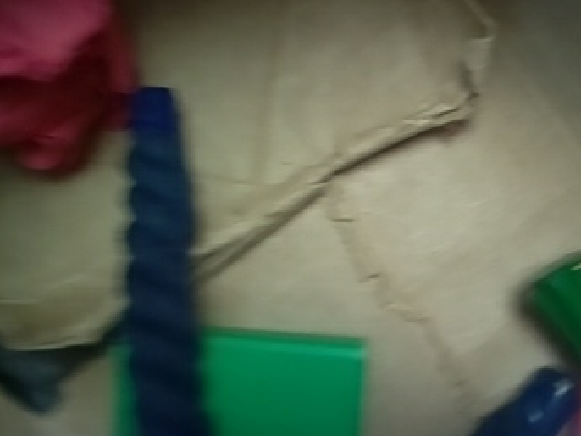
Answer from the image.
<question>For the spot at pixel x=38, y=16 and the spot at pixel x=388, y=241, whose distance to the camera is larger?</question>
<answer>the spot at pixel x=388, y=241</answer>
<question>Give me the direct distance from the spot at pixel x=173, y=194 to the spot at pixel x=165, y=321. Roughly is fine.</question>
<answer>3 centimeters</answer>
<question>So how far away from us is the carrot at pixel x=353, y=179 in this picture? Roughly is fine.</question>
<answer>This photo doesn't show any carrot.</answer>
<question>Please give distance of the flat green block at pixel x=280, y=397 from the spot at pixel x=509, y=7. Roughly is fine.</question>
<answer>12 centimeters</answer>
